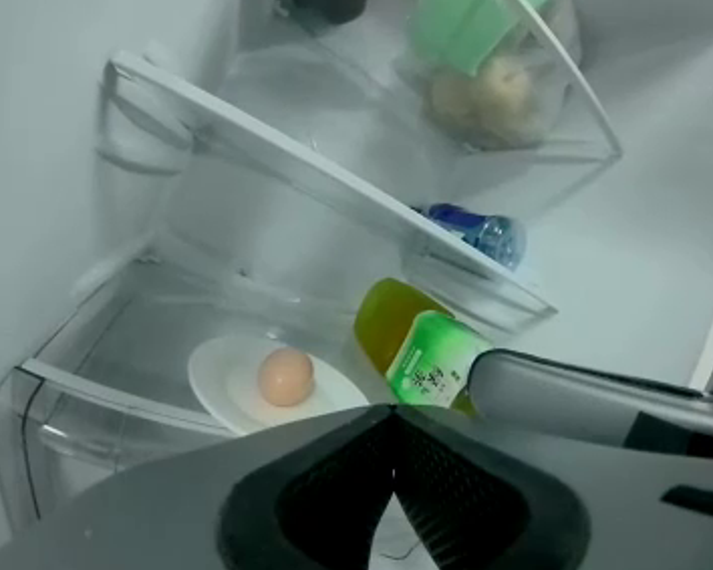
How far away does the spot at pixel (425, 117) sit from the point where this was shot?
450 mm
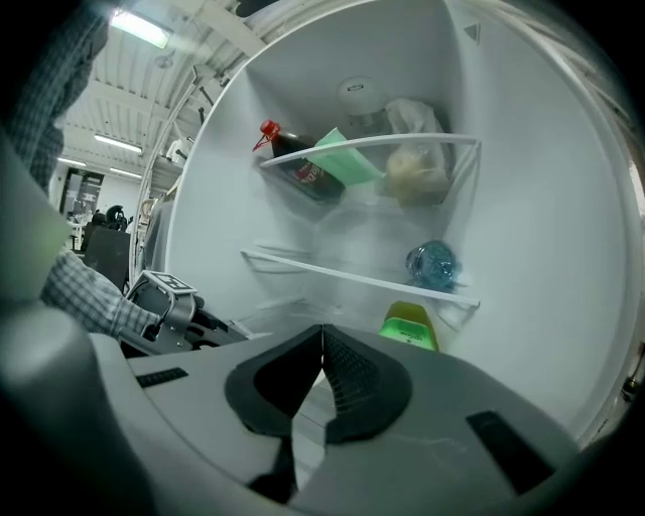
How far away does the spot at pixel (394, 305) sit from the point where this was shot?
327 mm
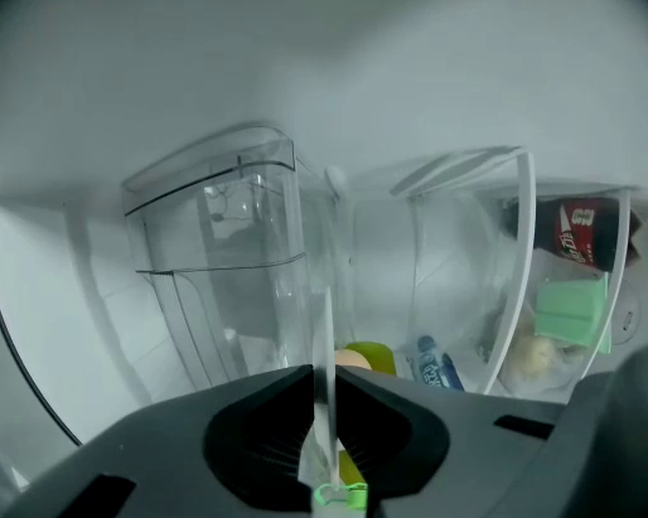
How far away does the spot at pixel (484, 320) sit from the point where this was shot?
387 mm
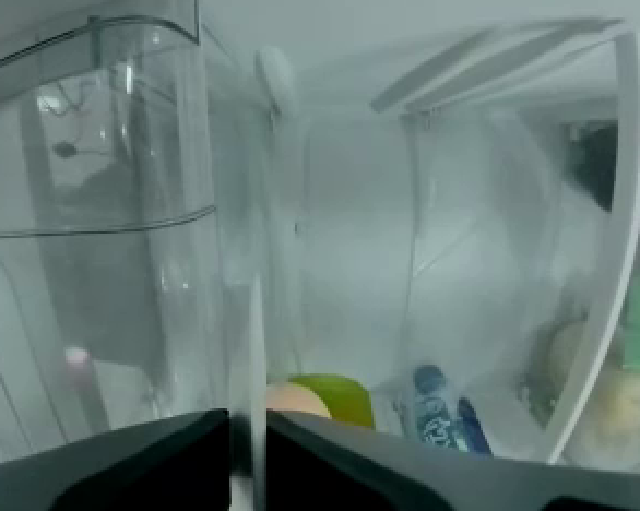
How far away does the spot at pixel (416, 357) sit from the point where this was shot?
459 mm
